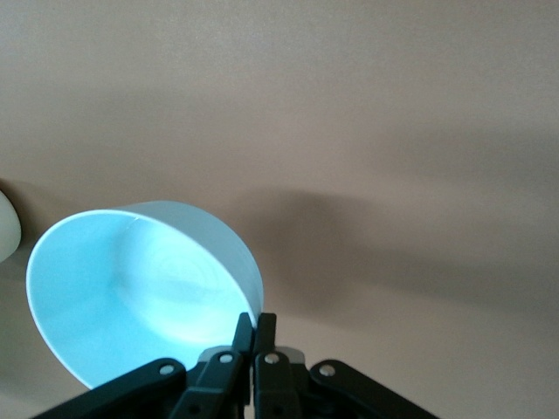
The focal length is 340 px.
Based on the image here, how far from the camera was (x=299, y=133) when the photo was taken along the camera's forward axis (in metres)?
0.26

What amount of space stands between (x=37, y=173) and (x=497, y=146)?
40.9 cm

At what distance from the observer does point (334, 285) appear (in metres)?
0.29

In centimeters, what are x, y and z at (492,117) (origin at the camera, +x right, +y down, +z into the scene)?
(13.7, -6.1, 21.8)

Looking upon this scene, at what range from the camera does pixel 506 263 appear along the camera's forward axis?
0.25 meters

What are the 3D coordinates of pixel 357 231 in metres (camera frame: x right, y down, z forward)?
(0.060, 0.017, 0.269)

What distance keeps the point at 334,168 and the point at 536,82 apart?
0.14 meters

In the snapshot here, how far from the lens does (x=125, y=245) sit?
0.629 feet

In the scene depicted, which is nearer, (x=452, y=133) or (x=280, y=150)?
(x=452, y=133)

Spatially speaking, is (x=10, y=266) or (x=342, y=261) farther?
(x=10, y=266)

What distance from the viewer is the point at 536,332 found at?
256 mm

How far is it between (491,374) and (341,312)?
131 millimetres

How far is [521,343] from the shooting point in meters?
0.26

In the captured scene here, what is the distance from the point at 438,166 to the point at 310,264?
0.419 ft

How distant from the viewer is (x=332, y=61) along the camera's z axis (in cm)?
23.3

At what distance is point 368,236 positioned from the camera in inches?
10.55

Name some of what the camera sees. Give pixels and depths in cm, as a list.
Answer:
- blue bowl (131,288): 19.8 cm
- pale bowl (7,225): 35.5 cm
